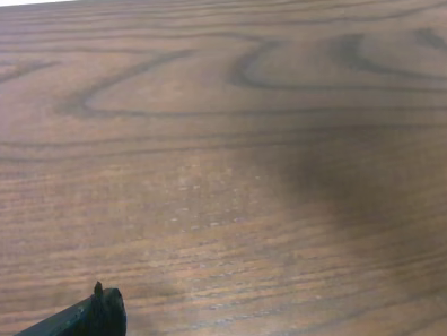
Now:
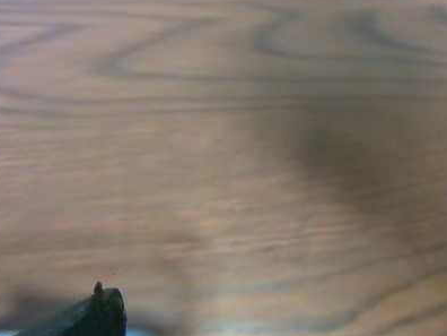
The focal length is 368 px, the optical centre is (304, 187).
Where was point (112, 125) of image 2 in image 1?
[80, 168]
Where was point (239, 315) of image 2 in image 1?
out of view
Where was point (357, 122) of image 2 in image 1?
[343, 156]
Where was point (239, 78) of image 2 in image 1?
[216, 113]
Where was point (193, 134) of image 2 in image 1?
[167, 175]
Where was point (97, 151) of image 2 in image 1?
[63, 197]
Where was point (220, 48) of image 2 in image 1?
[196, 81]
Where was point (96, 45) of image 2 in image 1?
[64, 83]
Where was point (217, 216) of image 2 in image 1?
[193, 265]
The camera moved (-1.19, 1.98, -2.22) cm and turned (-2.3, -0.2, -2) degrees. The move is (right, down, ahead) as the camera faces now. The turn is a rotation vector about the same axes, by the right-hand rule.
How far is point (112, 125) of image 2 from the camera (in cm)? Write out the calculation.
Match in image 1: (80, 168)
Lens distortion: small
With the camera's turn undone = (80, 168) rotated by (2.3, 0.2, 2) degrees = (82, 145)
Parallax in x = 82 - 112 = -30 px
Pixels from centre = 82 - 304 = -222 px
Depth = (focal length * move right - pixels from centre * move ahead) / parallax = (368 * (-1.19) - (-222) * (-2.22)) / (-30) = (-437.92 - 492.84) / (-30) = -930.76 / (-30) = 31.0 cm
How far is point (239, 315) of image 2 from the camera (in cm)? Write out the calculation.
Match in image 1: out of view, so can't triangulate
Estimated depth ≈ 27.0 cm
